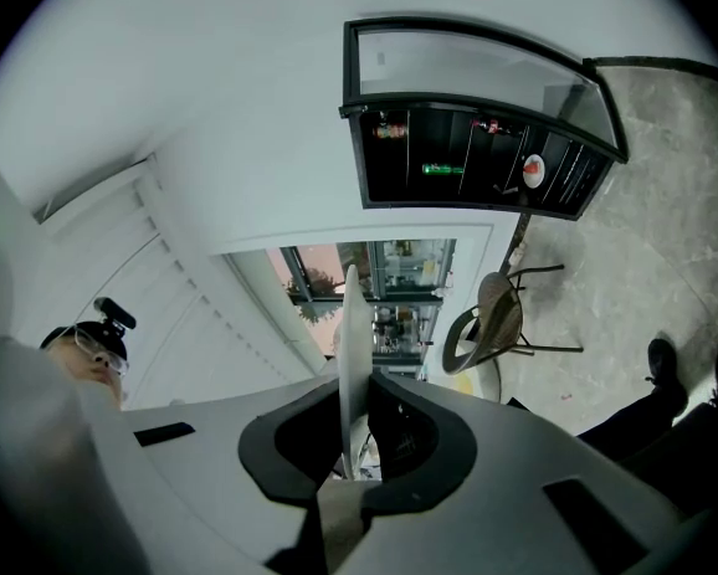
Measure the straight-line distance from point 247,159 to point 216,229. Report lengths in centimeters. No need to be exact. 67 cm
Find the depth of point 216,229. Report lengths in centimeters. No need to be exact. 124 cm
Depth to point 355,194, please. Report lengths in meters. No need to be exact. 0.98 m
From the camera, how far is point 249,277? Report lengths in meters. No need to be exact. 1.88 m
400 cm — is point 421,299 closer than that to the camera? yes
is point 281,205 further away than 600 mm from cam yes
